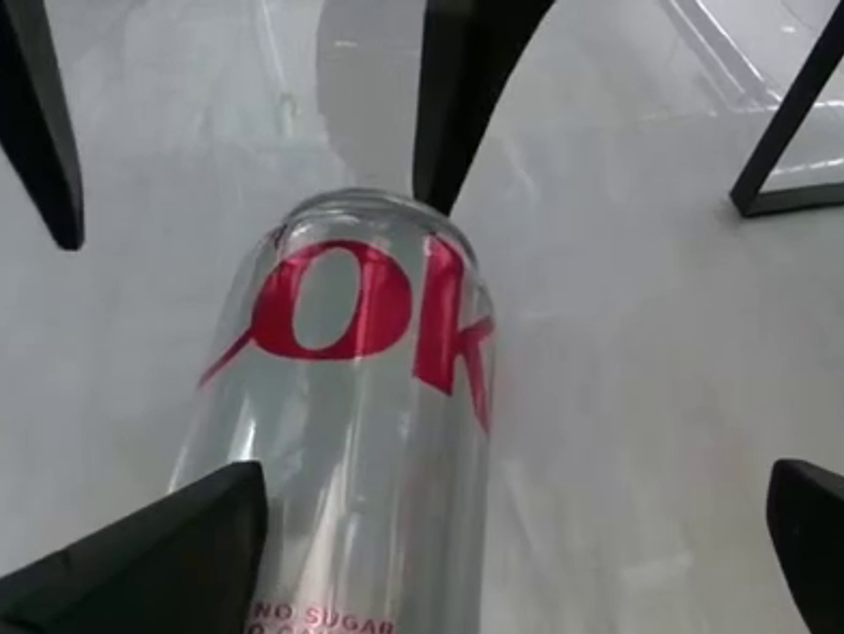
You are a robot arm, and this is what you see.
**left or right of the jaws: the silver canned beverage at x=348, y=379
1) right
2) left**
2)

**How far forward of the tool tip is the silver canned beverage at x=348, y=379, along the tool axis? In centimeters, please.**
1.6 centimeters

